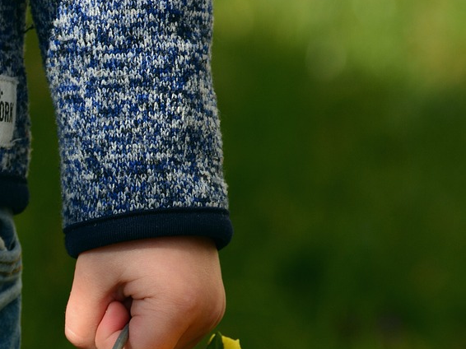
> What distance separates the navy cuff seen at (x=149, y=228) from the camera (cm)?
69.6
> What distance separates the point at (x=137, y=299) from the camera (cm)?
70.6
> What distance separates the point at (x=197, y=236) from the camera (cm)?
70.8
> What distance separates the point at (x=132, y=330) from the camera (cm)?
70.5
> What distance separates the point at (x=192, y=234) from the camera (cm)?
70.0
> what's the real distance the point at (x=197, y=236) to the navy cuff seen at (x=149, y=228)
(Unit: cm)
2.2
